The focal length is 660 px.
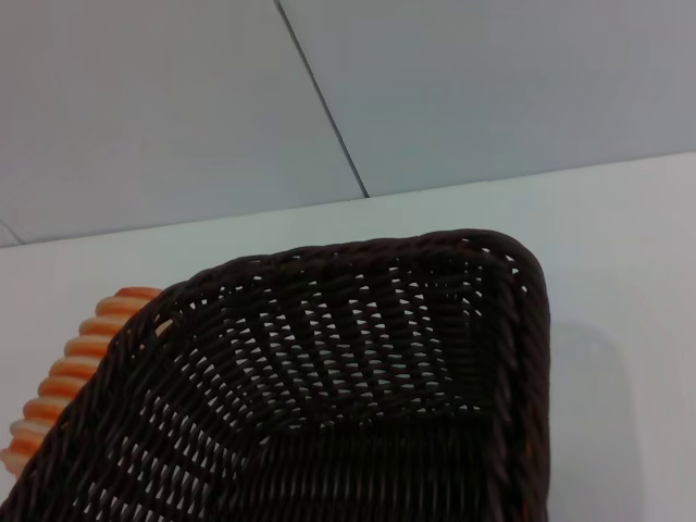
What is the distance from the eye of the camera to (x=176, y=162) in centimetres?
52.2

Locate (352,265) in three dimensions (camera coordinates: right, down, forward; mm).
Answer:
(-1, 2, 291)

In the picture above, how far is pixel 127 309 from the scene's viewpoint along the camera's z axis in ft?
1.416

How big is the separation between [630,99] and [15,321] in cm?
50.0

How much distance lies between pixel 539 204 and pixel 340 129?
14.3 centimetres

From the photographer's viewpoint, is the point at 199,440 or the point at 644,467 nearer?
the point at 644,467

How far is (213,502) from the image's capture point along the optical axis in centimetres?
33.8

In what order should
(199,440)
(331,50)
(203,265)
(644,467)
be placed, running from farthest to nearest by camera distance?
1. (203,265)
2. (331,50)
3. (199,440)
4. (644,467)

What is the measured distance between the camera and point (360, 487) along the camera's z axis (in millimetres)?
315

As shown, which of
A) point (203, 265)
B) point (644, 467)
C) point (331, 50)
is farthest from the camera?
point (203, 265)

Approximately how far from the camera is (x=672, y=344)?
0.306 metres

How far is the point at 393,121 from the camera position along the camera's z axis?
43.9 cm

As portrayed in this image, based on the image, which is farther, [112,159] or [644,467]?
[112,159]

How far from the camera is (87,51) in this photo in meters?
0.463

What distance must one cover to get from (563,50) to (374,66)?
0.368 feet

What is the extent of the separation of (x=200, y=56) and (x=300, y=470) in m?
0.275

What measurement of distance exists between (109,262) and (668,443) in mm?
463

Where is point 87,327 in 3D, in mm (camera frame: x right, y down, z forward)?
(-173, 42, 429)

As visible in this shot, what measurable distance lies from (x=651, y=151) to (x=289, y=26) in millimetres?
234

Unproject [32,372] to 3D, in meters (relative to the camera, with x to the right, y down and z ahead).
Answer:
(-0.239, 0.081, 0.492)

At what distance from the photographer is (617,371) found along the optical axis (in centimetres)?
30.6

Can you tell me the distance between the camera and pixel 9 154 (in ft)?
1.879
